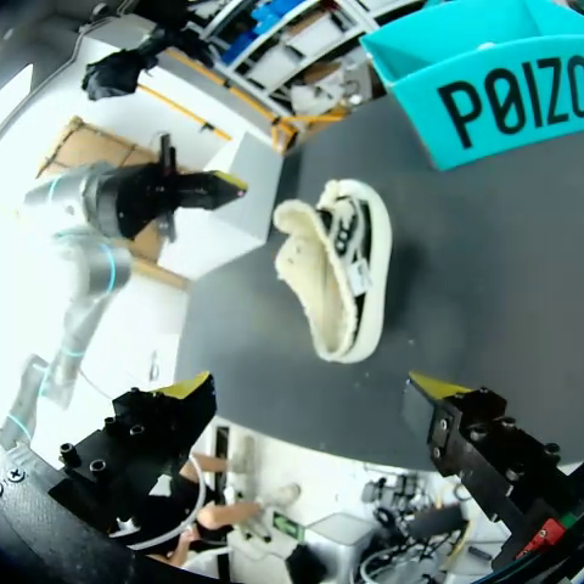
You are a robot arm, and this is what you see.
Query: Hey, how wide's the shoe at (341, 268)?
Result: Something like 141 millimeters.
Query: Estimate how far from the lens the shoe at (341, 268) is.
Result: That's 264 millimeters.
